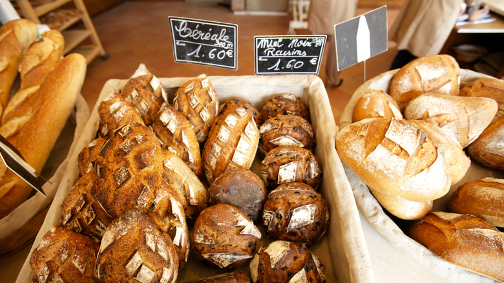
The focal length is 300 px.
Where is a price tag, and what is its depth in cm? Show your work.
Pixel: (289, 54)
Opposite edges: (254, 55), (323, 52)
Size in the image = √((323 − 254)² + (55 − 52)²) = 69 px
Real size ≈ 10.3 cm
Depth = focal length × real size / size in the image = 300 × 10.3 / 69 = 44.8 cm
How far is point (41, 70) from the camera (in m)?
0.487
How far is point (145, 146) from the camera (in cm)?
31.6
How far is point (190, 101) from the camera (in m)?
0.416
